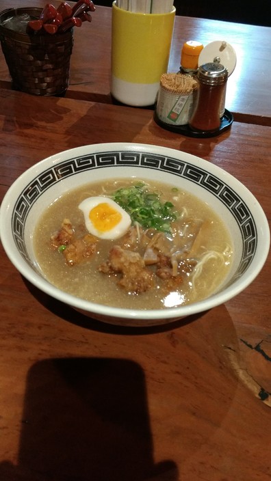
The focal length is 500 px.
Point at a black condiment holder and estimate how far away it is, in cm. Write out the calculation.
Location: (194, 132)
Edges: (157, 124), (230, 125)
Apparent size = sqrt((230 - 157)^2 + (125 - 124)^2) = 73 px
True size ≈ 9.1 cm
Distance = focal length * true size / apparent size = 500 * 9.1 / 73 = 62.3 cm
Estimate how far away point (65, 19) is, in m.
0.617
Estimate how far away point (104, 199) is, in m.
0.493
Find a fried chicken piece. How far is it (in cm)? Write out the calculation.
Location: (128, 270)
Edges: (109, 253), (150, 288)
Apparent size = sqrt((150 - 109)^2 + (288 - 253)^2) = 54 px
True size ≈ 4.6 cm
Distance = focal length * true size / apparent size = 500 * 4.6 / 54 = 42.6 cm
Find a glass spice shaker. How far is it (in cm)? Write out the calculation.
Location: (209, 98)
Edges: (203, 131), (215, 62)
Apparent size = sqrt((215 - 203)^2 + (131 - 62)^2) = 70 px
True size ≈ 8.3 cm
Distance = focal length * true size / apparent size = 500 * 8.3 / 70 = 59.3 cm
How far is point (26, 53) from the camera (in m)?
0.625
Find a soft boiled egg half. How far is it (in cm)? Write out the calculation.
Location: (105, 217)
Edges: (81, 202), (126, 231)
Apparent size = sqrt((126 - 81)^2 + (231 - 202)^2) = 54 px
True size ≈ 5.3 cm
Distance = focal length * true size / apparent size = 500 * 5.3 / 54 = 49.1 cm
